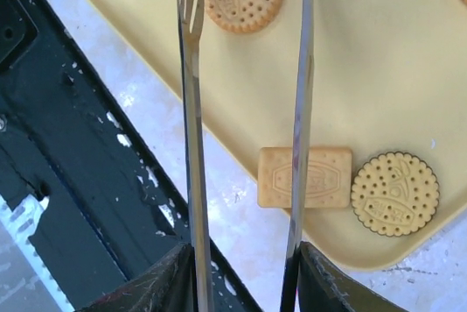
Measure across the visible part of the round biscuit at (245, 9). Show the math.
Real size: about 4.7 cm
Edges: (205, 9), (279, 9)
Size in the image = 279 - 205 = 74 px
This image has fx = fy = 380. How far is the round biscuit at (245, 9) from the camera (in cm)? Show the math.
Distance from the camera = focal length * real size / size in the image = 380 * 4.7 / 74 = 24.1 cm
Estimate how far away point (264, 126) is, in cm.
23.9
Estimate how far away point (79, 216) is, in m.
0.275
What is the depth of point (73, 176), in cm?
27.4
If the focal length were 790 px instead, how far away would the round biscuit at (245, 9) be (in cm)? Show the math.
Distance from the camera = focal length * real size / size in the image = 790 * 4.7 / 74 = 50.2 cm
